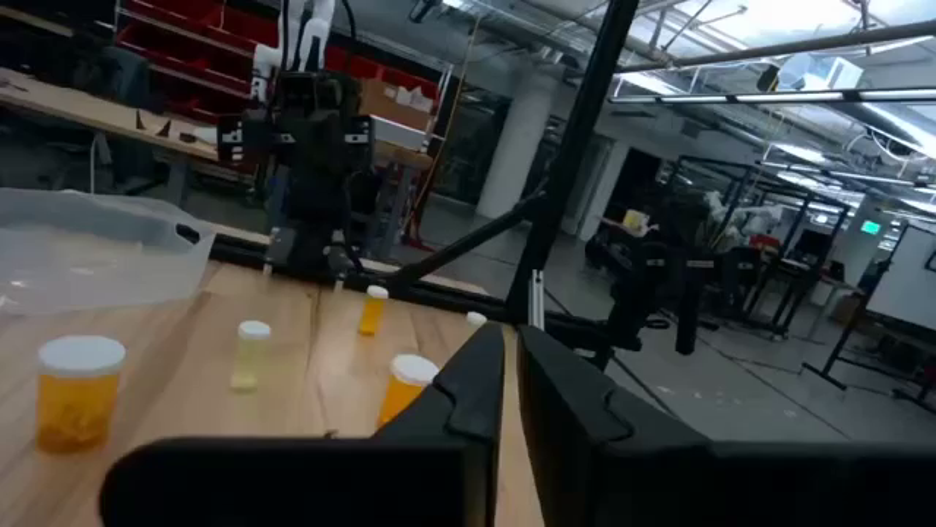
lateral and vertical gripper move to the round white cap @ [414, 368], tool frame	0.063 m left, 0.178 m down
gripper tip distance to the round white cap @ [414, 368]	0.336 m
